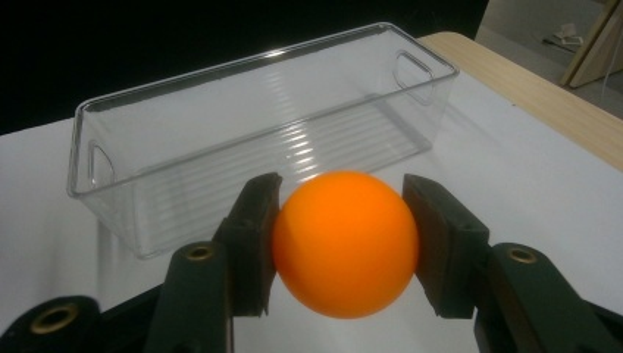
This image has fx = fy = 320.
What is the distance between the camera and the orange ball at 343,243? Reply in plain English.
Around 68 mm.
which one closer to camera, the spot at 557,34 or the spot at 335,16? Reply in plain English.
The spot at 335,16 is in front.
what is distance of the spot at 354,283 to the camera
Reply in plain English.
The spot at 354,283 sits about 68 mm away.
What's the range from the camera to the spot at 469,202? Reply in plain English.
Roughly 238 mm.
Depth estimate for the spot at 366,38, please. Reply in plain English.
Somewhere near 283 mm.
